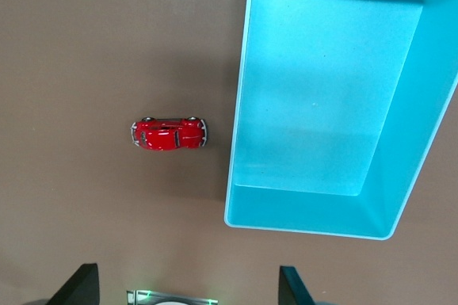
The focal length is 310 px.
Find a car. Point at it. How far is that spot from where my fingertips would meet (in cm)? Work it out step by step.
Where the fingertips would meet: at (191, 273), depth ≈ 16.4 cm
Car: at (152, 133), depth ≈ 45.6 cm
Forward = object depth - fingertip depth = 45.6 - 16.4 = 29.2 cm
Right of the fingertips ≈ -7.7 cm
Down from the fingertips ≈ -10.2 cm
Straight-line distance = sqrt(forward^2 + right^2 + down^2) = sqrt(29.2^2 + (-7.7)^2 + (-10.2)^2) = 31.9 cm
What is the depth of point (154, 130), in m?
0.457
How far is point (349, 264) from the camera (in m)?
0.593
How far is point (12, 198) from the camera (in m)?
0.568
